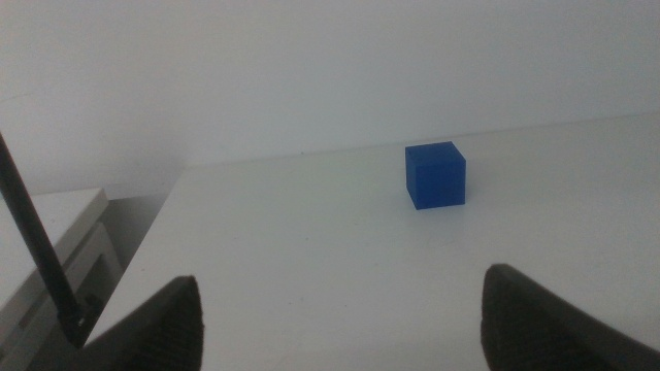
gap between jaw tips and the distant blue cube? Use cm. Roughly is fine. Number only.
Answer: 36
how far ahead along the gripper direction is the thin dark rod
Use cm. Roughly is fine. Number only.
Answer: 30
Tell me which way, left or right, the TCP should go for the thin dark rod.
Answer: left
